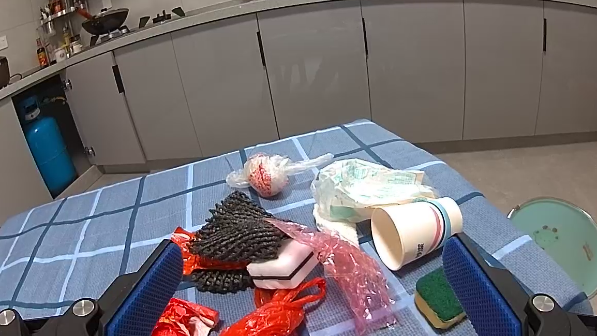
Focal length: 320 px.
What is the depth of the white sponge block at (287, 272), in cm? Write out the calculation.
Actual size: about 3.4 cm
Edge pixels: (277, 256), (297, 287)
Apparent size = sqrt((297 - 277)^2 + (287 - 256)^2) = 37 px
Depth = focal length * actual size / apparent size = 320 * 3.4 / 37 = 29.4 cm
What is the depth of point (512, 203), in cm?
103.1
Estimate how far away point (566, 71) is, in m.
1.101
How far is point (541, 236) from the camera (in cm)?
49.9
